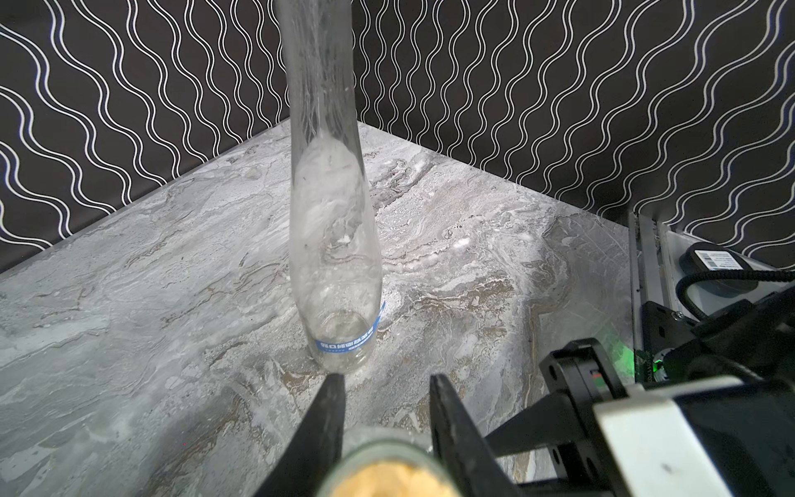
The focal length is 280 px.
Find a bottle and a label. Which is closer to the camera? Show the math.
Bottle: at (335, 251), depth ≈ 17.5 cm
Label: at (327, 347), depth ≈ 24.3 cm
Compare the depths: 17.5 < 24.3
Closer: bottle
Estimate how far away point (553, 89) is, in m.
0.473
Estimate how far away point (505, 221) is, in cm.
48.2
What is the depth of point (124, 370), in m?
0.288
